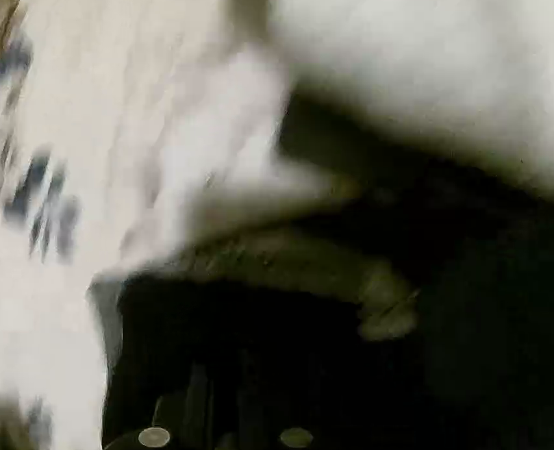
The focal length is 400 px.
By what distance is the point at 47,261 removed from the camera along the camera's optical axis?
0.17 m

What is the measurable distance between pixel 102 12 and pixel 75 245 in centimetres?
12.6

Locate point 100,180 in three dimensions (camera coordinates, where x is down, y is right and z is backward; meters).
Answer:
(-0.020, -0.076, -0.159)

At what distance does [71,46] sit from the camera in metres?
0.18

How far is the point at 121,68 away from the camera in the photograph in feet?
0.53

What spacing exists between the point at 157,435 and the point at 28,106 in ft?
0.69

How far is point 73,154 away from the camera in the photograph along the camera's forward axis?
0.558ft

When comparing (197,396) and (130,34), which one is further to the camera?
(130,34)

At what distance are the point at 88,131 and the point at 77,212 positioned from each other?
0.04m

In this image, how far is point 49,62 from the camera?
7.52 inches

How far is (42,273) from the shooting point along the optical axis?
172 mm

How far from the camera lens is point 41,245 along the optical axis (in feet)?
0.57

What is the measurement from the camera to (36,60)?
19.8 cm

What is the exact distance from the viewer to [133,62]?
159 millimetres

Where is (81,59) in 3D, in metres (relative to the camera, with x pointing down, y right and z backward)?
(-0.090, -0.099, -0.177)

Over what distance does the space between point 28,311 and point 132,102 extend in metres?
0.12

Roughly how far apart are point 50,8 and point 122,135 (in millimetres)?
140

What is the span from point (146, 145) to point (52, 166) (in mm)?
68

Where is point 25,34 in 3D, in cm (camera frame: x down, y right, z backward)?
(-14.0, -16.9, -21.2)
